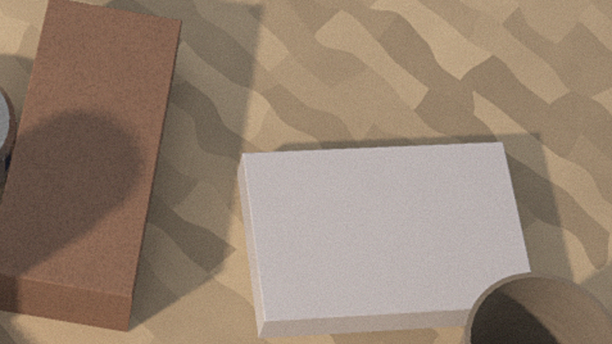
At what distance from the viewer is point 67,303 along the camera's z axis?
0.848m

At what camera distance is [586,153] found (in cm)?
98.7

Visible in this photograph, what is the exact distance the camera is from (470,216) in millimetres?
918

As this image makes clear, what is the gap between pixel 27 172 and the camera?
85.6cm

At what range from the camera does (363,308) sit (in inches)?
34.54

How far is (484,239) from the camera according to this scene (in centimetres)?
91.2

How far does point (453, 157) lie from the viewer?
93.7cm

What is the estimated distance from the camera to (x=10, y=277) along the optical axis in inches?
32.51
